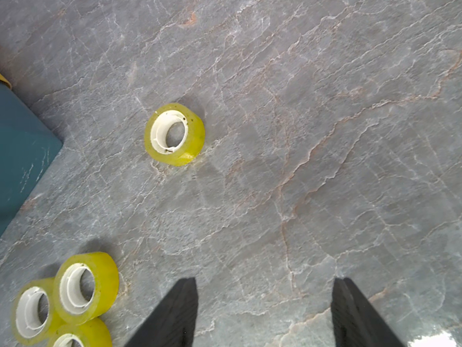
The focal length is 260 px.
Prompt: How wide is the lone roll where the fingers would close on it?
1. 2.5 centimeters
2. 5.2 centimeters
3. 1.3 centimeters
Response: 2

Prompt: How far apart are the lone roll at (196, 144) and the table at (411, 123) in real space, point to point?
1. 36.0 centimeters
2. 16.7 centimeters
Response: 2

